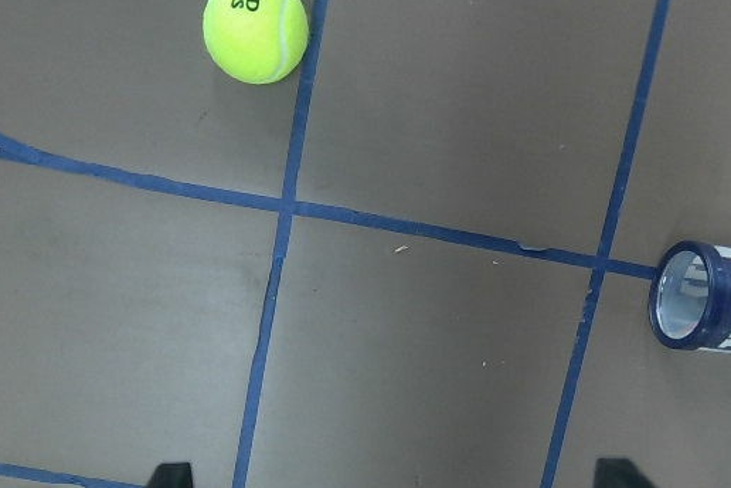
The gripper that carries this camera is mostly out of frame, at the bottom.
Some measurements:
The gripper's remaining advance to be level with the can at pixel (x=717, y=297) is 28.3cm.
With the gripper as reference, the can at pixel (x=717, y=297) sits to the right.
